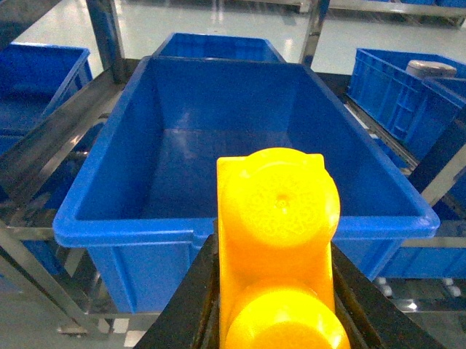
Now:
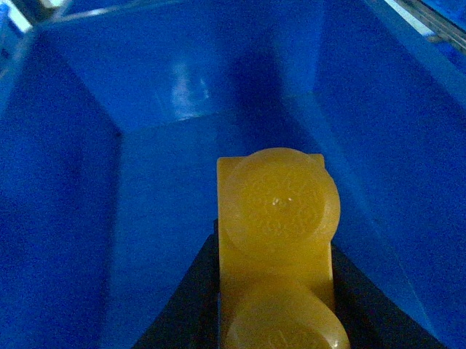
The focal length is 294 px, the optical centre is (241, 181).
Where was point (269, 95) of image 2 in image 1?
[258, 129]
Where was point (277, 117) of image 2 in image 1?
[261, 141]
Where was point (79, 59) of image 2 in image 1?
[159, 78]
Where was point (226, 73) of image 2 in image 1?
[237, 108]
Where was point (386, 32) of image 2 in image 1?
[319, 94]
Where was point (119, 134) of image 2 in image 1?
[163, 129]
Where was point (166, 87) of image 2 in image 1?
[200, 107]
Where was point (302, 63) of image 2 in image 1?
[280, 114]
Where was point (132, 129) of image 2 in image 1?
[169, 129]
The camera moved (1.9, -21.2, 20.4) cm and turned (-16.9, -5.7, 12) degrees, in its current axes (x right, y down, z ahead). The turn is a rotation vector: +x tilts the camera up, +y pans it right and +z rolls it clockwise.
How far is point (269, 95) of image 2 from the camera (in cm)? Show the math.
Match in image 1: (258, 129)
Lens distortion: small
Without the rotation = (258, 129) rotated by (16.9, 5.7, -12) degrees = (269, 25)
Disparity in y = 25 - 95 = -70 px
Pixels from centre = 25 - 181 = -156 px
Depth = (focal length * move down - pixels from centre * move ahead) / disparity = (294 * (-21.2) - (-156) * 20.4) / (-70) = (-6232.8 - (-3182.4)) / (-70) = -3050.4 / (-70) = 43.6 cm
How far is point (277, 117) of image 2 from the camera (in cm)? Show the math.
Match in image 1: (261, 141)
Lens distortion: small
Without the rotation = (261, 141) rotated by (16.9, 5.7, -12) degrees = (274, 39)
Disparity in y = 39 - 117 = -78 px
Pixels from centre = 39 - 181 = -142 px
Depth = (focal length * move down - pixels from centre * move ahead) / disparity = (294 * (-21.2) - (-142) * 20.4) / (-78) = (-6232.8 - (-2896.8)) / (-78) = -3336 / (-78) = 42.8 cm
